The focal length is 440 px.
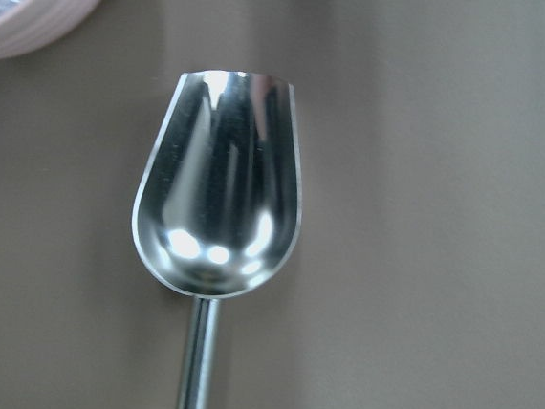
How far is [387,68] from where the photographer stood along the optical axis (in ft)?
0.946

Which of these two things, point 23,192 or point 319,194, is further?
point 23,192

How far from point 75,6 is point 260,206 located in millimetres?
161

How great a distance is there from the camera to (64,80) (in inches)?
12.21

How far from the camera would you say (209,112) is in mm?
267

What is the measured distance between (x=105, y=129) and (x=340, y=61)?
0.544ft

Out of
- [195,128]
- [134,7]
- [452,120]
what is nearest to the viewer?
[195,128]

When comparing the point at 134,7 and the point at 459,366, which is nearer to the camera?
the point at 459,366

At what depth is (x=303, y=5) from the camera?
295 millimetres

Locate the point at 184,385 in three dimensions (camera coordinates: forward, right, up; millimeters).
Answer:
(285, -58, -118)

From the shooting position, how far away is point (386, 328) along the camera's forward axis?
0.928 ft

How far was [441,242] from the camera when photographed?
0.281 meters

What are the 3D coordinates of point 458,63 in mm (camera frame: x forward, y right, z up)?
(284, 118, 90)

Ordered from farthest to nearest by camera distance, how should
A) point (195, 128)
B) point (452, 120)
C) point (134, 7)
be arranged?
1. point (134, 7)
2. point (452, 120)
3. point (195, 128)

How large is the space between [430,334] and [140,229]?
19.2cm

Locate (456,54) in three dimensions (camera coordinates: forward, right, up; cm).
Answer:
(28.5, 11.7, 9.5)

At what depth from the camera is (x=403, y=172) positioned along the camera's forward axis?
28.5 cm

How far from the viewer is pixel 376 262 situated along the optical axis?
285mm

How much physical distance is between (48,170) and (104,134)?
49 millimetres

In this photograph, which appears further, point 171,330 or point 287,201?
point 171,330

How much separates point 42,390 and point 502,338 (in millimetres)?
310

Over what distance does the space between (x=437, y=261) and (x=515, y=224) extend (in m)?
0.053

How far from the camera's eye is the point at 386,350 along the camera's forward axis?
282 millimetres
